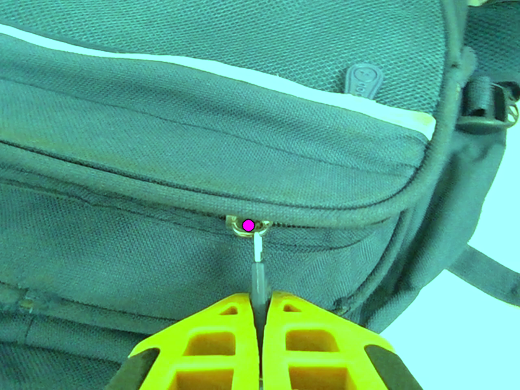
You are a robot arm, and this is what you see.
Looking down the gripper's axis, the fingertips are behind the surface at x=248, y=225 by 12 millimetres.
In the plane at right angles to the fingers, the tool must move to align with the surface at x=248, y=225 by 5 millimetres left and 23 millimetres up.
